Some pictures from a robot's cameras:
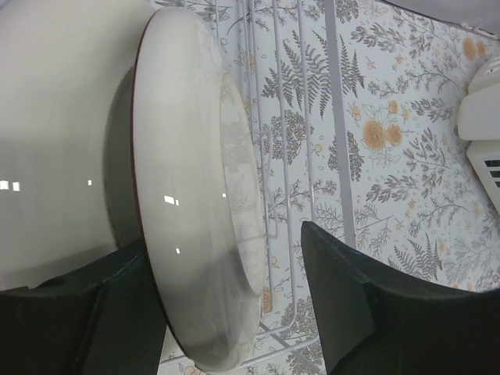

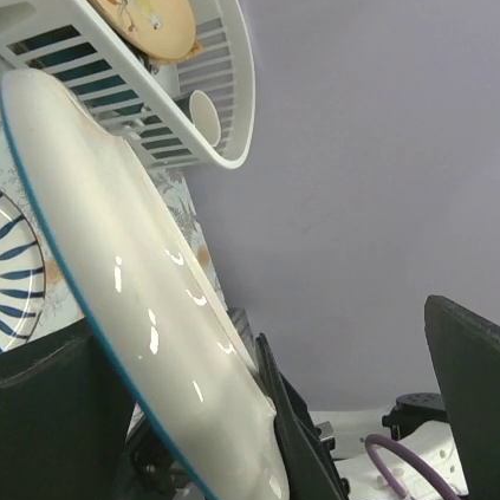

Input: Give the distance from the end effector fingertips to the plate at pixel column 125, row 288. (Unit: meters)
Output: 0.057 m.
